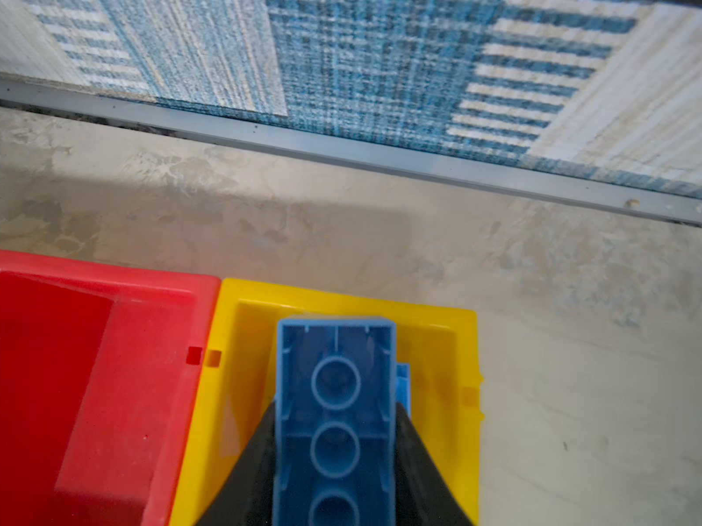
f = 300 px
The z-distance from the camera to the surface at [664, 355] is 21.6 cm.
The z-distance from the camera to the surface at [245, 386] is 15.2 cm.
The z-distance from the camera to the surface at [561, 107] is 21.9 cm.
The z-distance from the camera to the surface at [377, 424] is 8.3 cm.
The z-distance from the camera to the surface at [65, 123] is 25.1 cm.
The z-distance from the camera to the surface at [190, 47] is 22.2 cm.
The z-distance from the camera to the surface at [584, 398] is 20.7 cm.
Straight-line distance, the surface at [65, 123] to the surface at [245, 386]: 28.9 cm.
